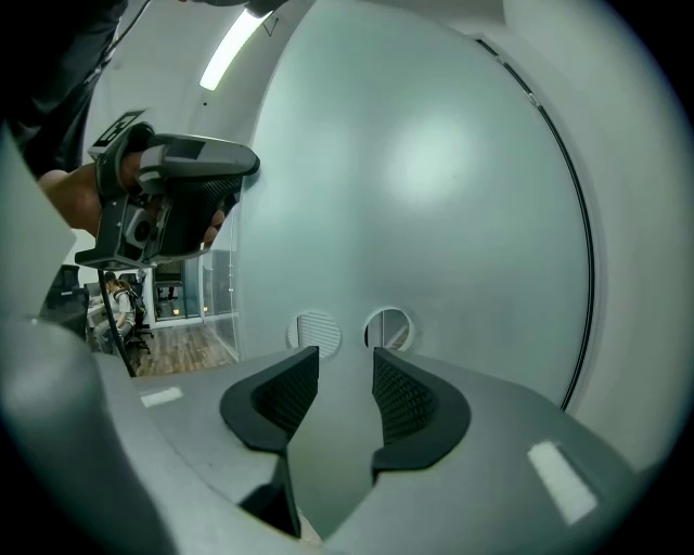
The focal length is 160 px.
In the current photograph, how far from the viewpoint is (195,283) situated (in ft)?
9.745

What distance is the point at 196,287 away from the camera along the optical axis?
2957 mm

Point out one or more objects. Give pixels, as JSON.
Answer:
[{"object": "frosted door", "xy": [434, 195]}]
